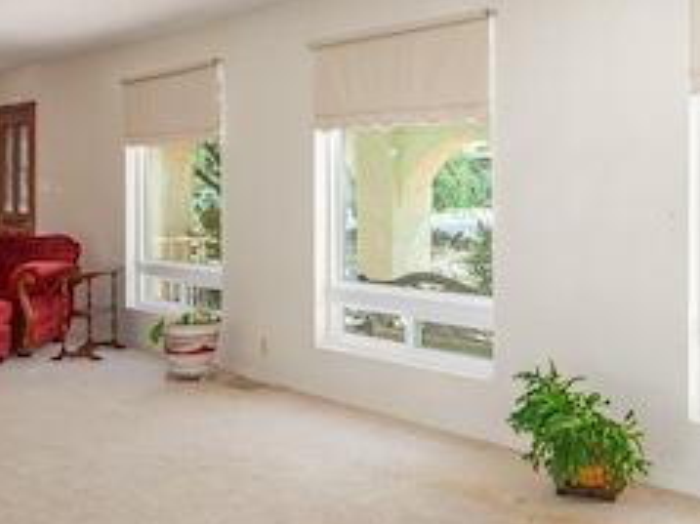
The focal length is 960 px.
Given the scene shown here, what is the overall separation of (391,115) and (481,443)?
5.89 ft

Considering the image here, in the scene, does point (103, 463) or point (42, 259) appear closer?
point (103, 463)

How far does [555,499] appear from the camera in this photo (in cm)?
397

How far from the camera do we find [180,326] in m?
6.45

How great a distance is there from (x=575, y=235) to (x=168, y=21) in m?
3.59

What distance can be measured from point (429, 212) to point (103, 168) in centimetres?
369

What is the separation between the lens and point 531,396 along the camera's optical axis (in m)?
4.11

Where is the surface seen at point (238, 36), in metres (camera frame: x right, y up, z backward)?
(-0.74, 1.53, -6.41)

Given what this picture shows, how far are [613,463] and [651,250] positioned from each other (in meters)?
0.90

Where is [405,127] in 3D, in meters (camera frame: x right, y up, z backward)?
(0.32, 0.78, -5.45)

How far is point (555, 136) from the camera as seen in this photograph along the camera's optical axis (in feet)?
14.5

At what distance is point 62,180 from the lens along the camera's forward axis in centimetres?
866

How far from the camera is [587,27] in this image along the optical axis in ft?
13.9

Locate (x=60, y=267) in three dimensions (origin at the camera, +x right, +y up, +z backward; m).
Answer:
(-2.20, -0.02, -7.49)

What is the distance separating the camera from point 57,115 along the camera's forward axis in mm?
8691

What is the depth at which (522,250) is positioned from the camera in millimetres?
4652

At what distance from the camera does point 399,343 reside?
5.58 metres

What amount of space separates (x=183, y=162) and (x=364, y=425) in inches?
123

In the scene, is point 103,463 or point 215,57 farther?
point 215,57

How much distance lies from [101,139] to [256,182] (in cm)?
229
